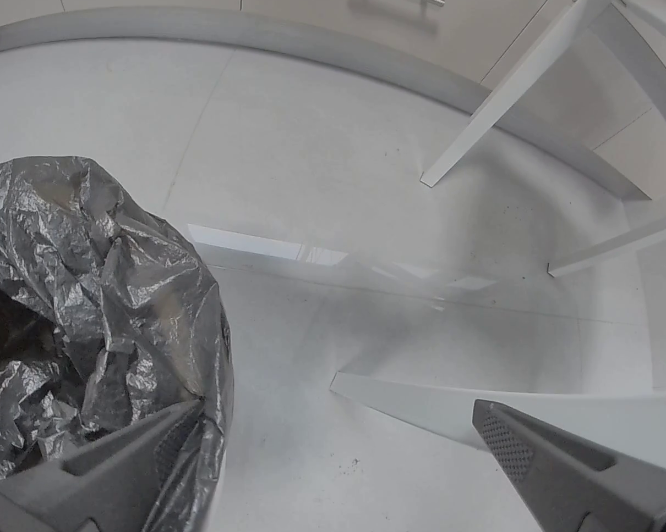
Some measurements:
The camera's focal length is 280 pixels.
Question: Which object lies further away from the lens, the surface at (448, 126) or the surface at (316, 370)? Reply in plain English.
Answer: The surface at (448, 126).

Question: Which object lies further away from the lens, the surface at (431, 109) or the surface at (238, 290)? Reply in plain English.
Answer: The surface at (431, 109).

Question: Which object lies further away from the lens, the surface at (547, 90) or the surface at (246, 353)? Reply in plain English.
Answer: The surface at (547, 90).

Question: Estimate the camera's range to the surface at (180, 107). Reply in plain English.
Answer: 41.2 centimeters from the camera.

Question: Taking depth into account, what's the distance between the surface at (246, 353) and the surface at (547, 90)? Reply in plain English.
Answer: 70.1 centimeters

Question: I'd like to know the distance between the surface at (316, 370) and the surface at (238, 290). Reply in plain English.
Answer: 14.2 centimeters or so.

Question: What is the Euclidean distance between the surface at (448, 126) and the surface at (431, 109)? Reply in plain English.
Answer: They're about 5.3 centimeters apart.

